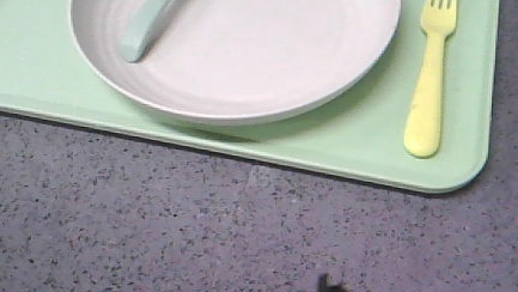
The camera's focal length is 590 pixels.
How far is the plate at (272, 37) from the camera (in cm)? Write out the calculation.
Physical size ≈ 21.7 cm
Opposite edges: (69, 13), (398, 13)
Apparent size = 398 - 69 = 329 px
Distance = focal length · physical size / apparent size = 590 · 21.7 / 329 = 38.9 cm
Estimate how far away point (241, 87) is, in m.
0.389
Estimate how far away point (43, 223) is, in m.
0.341
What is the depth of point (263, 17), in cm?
42.5
